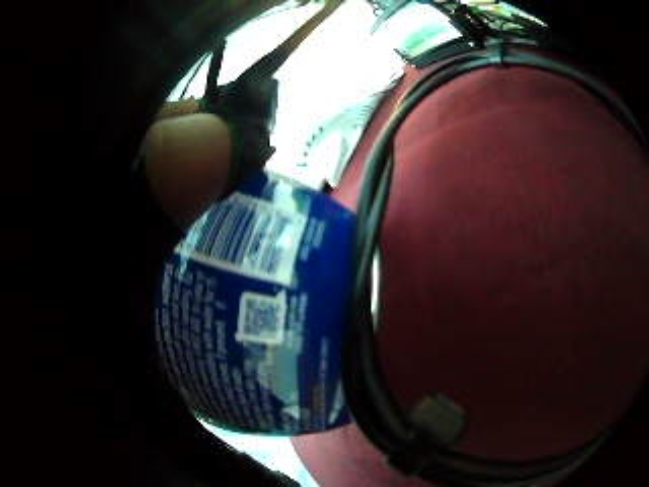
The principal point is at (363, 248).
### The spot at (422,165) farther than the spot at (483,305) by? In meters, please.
Around 0.029 meters, I think.

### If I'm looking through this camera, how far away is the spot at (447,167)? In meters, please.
It's about 0.051 meters away.

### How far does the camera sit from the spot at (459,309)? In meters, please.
I'd say 0.038 meters.

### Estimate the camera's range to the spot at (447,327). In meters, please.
I'd estimate 0.039 meters.

